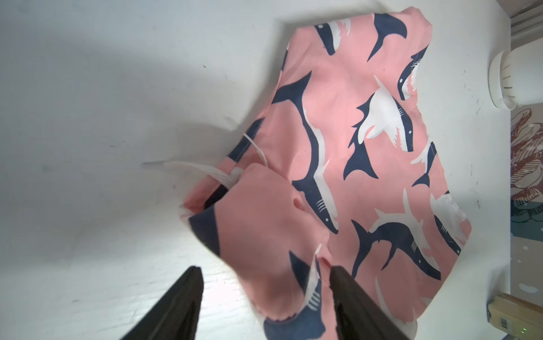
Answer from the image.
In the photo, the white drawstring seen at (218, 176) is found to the left of the gripper.
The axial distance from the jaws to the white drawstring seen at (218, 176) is 0.058 m.
